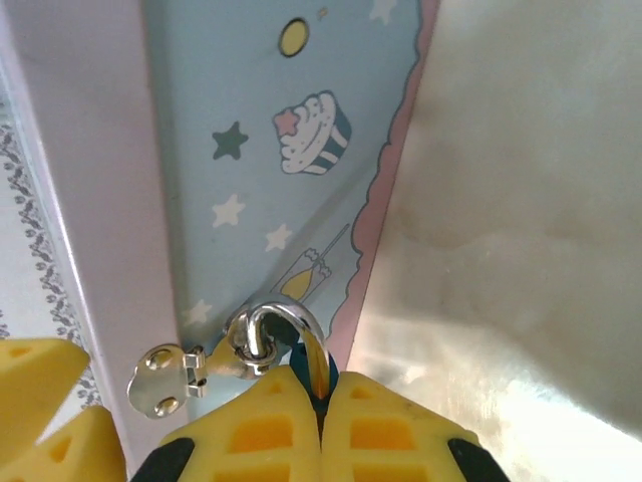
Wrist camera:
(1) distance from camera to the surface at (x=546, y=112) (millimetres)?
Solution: 69 millimetres
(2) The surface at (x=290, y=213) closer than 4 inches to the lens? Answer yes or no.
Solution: Yes
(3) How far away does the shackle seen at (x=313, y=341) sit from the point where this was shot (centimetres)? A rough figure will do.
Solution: 8 centimetres
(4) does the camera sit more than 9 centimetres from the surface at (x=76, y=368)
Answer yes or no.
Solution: Yes
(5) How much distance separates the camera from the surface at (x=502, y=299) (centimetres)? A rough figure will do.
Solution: 9 centimetres
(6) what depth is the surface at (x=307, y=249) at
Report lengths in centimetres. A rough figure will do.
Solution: 9 centimetres
